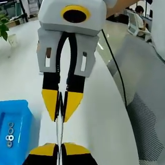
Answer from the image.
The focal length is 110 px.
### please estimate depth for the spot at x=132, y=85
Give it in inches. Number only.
12.8

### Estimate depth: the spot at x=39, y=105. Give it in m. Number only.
0.273

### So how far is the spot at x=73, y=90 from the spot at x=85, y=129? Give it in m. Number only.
0.140

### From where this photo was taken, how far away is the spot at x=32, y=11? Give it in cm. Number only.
453.3

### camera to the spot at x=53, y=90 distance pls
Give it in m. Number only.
0.128

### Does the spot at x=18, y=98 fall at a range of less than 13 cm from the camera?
no

